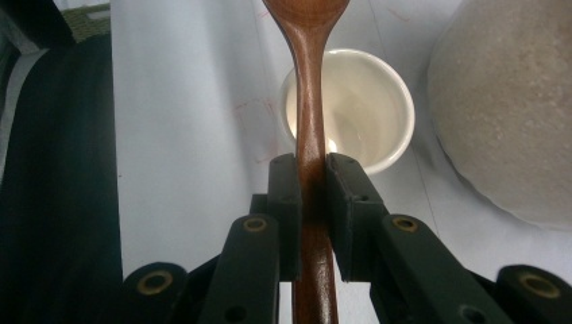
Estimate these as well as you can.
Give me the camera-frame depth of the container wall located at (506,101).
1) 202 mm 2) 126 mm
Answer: 2
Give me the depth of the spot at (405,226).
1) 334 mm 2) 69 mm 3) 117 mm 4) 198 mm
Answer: 2
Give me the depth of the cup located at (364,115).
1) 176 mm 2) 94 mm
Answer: 1
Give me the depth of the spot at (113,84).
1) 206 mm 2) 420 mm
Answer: 1
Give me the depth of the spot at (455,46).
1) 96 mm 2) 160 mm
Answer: 2
